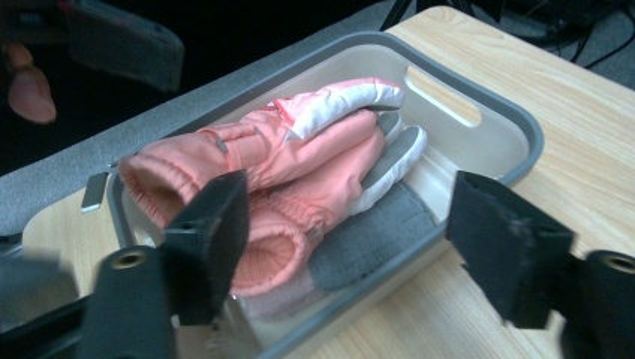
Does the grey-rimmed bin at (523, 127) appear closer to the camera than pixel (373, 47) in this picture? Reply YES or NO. YES
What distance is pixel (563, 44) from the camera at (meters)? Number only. 1.222
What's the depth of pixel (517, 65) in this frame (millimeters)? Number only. 365
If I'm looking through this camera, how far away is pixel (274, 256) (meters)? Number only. 0.188
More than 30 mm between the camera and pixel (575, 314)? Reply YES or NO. YES
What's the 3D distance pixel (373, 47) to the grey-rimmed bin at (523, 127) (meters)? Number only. 0.152
